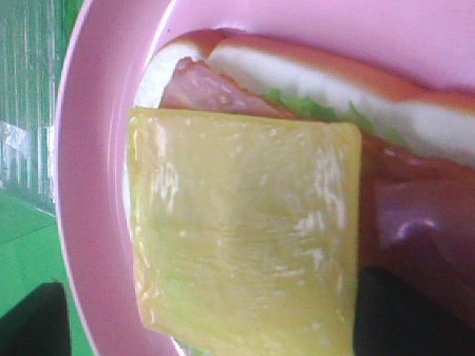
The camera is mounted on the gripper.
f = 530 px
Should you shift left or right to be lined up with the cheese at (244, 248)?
right
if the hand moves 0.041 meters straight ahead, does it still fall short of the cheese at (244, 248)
no
